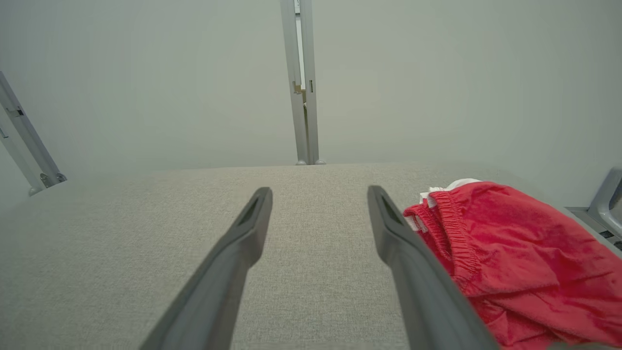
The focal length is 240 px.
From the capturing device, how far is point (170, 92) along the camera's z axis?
0.750 m

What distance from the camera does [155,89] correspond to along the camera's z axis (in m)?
0.747

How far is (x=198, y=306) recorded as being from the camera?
0.057 m

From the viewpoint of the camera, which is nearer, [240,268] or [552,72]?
[240,268]

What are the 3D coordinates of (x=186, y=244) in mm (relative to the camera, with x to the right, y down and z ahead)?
(-165, 94, 317)

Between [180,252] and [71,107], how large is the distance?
34.65 inches

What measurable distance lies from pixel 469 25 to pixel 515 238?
0.615m

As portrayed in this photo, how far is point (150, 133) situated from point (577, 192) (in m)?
1.465

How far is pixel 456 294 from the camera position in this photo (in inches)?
2.41

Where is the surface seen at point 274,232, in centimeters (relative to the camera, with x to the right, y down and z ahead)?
(-4.9, 8.0, 32.5)

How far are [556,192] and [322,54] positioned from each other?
0.895 meters

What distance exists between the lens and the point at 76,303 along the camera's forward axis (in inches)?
10.01

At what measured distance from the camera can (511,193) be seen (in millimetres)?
254

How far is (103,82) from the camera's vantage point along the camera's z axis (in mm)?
745

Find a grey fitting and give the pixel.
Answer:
(610, 199)

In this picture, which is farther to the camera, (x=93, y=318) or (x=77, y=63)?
(x=77, y=63)

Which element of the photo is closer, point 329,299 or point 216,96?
point 329,299

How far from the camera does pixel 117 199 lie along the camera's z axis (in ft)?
1.425
